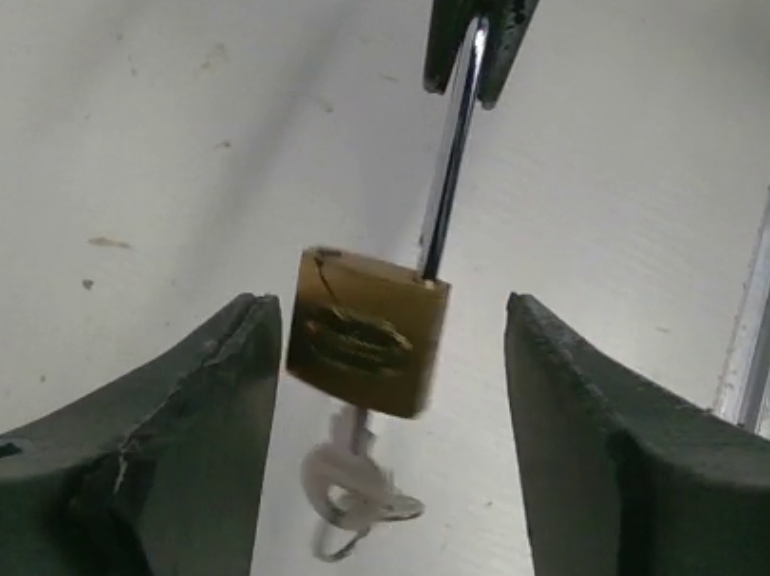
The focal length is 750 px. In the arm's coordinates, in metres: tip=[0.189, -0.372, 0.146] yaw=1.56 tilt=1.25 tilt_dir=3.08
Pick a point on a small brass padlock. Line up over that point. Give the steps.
Small brass padlock: at (365, 314)
Going straight down, the gripper lands at: (391, 312)
Error right in the picture ≈ -0.006 m
Error up in the picture ≈ -0.002 m
Picture right, in the arm's axes = (cos(yaw), sin(yaw)) = (cos(1.56), sin(1.56)) = (0.011, 1.000)
Picture up, in the arm's axes = (-sin(yaw), cos(yaw)) = (-1.000, 0.011)
Move = error right × picture right + error up × picture up = -0.006 × (0.011, 1.000) + (-0.002) × (-1.000, 0.011) = (0.002, -0.006) m
New position = tip + move = (0.189, -0.372) + (0.002, -0.006) = (0.191, -0.378) m
Length of the move = √(0.002² + (-0.006)²) = 0.006 m
Lined up already (within 0.02 m)? 0.006 < 0.02, so yes
